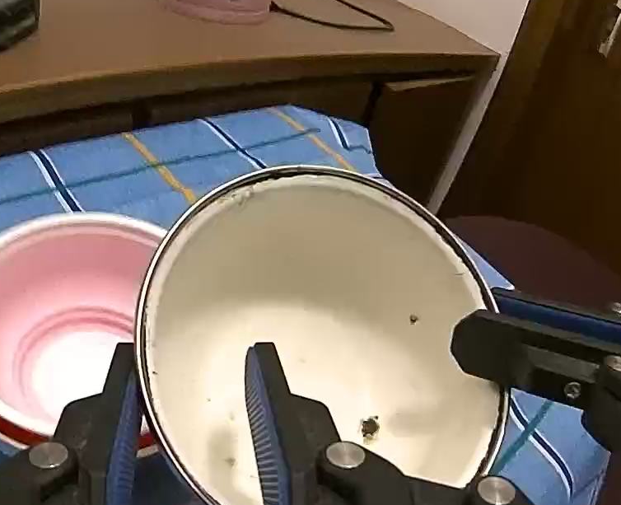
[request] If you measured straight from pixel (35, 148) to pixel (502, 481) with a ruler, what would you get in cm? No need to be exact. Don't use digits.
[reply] forty centimetres
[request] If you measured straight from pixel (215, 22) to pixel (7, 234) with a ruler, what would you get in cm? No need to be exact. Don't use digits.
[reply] forty-three centimetres
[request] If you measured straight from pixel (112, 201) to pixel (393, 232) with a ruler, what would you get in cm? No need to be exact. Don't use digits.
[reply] twenty-three centimetres
